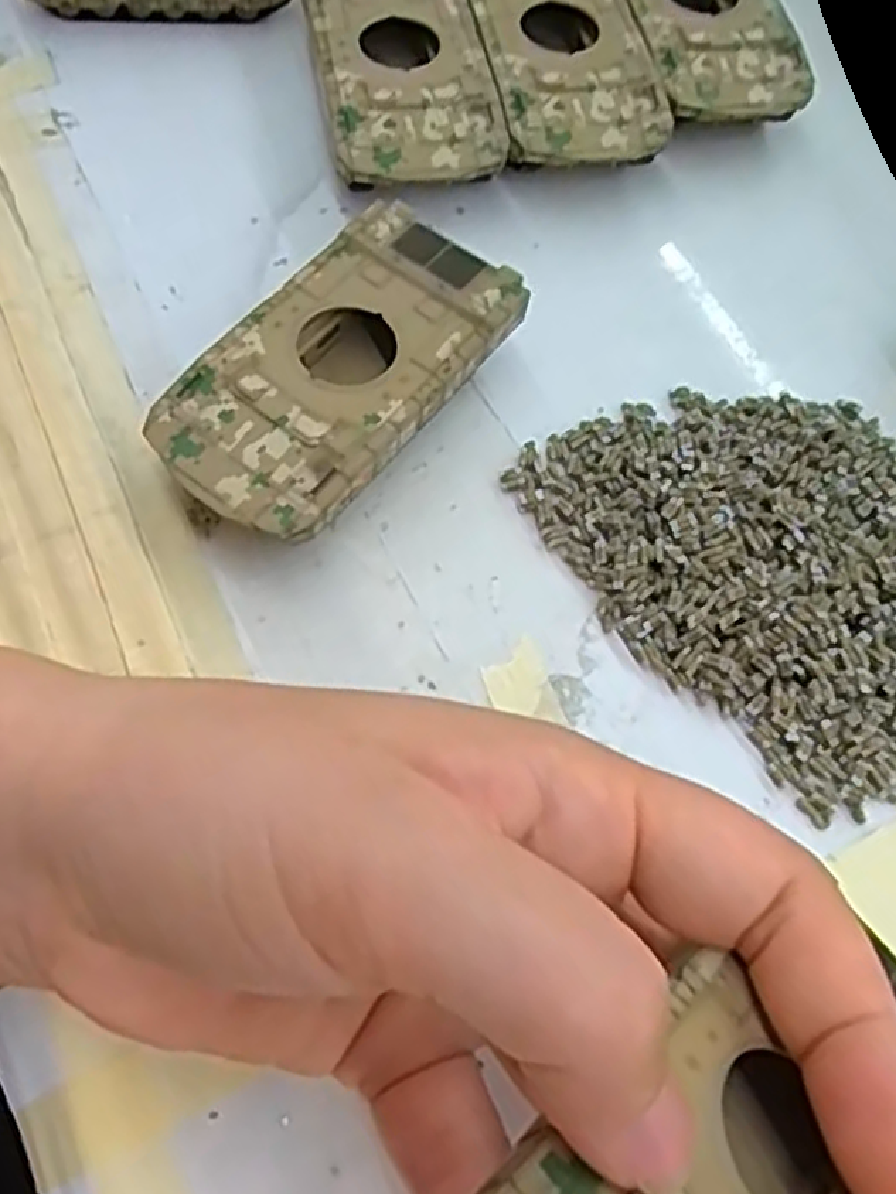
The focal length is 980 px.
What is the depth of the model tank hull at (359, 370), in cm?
24.8
